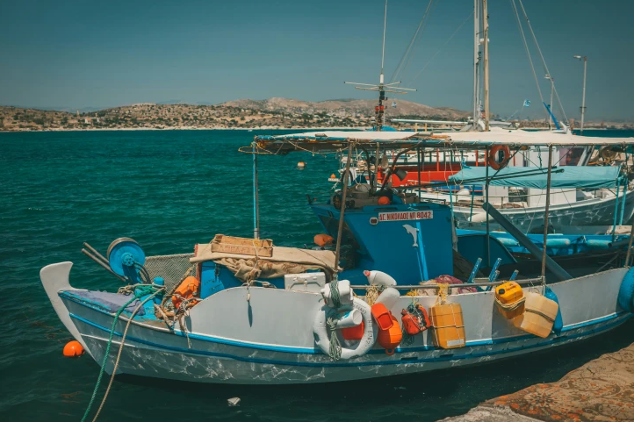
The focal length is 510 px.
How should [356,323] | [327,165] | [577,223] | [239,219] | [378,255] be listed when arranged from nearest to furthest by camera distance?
[356,323]
[378,255]
[577,223]
[239,219]
[327,165]

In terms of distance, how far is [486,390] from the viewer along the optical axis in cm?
818

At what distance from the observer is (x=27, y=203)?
27.5m

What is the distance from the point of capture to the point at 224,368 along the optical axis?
7.82 meters

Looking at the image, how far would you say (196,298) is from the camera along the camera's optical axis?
25.9 feet

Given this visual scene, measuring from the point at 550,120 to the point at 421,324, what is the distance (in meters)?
27.4

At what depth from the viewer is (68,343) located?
964 cm

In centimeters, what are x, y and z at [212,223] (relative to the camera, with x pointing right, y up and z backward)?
(-480, -56, -2343)

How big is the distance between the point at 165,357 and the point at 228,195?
26163 millimetres

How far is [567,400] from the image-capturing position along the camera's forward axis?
749cm

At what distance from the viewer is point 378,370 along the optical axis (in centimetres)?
807

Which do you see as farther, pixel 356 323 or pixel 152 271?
pixel 152 271

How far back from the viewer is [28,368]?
366 inches

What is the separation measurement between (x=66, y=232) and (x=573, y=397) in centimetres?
1914

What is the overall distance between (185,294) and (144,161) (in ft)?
179

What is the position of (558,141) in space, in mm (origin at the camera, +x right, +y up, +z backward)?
(3846, 1107, -8076)

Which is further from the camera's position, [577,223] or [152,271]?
[577,223]

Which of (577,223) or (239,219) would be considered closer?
(577,223)

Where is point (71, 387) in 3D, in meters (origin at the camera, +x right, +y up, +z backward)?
(-4.17, -3.00, -8.72)

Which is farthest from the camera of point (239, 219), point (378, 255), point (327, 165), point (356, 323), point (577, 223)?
point (327, 165)

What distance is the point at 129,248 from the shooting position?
898cm

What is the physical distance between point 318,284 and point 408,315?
4.77ft

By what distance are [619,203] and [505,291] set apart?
54.0ft
